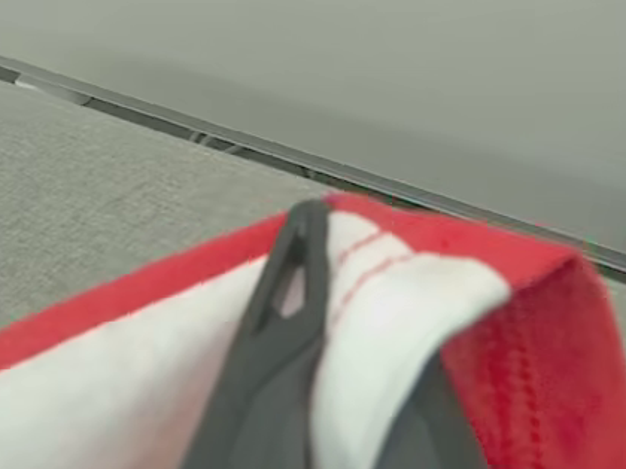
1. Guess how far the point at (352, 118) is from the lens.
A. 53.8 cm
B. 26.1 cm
A.
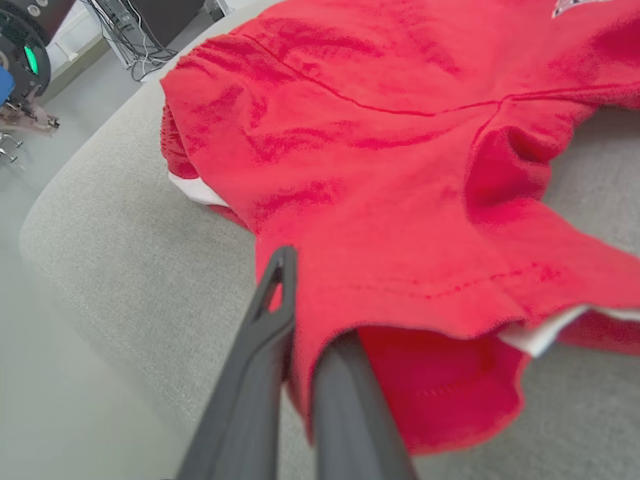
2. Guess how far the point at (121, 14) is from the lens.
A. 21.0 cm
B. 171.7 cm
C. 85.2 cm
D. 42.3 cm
B.
